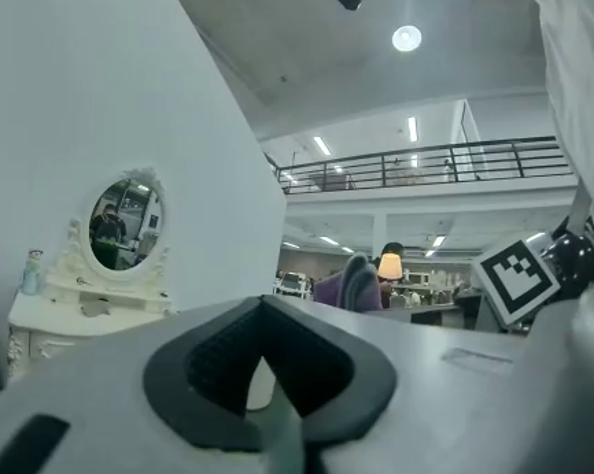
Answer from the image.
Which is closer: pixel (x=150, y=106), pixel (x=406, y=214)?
Pixel (x=150, y=106)
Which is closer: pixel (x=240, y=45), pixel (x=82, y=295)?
Pixel (x=82, y=295)
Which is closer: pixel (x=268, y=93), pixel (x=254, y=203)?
Pixel (x=254, y=203)
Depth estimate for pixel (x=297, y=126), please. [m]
5.02 meters
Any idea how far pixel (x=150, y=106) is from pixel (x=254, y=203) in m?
1.32 meters
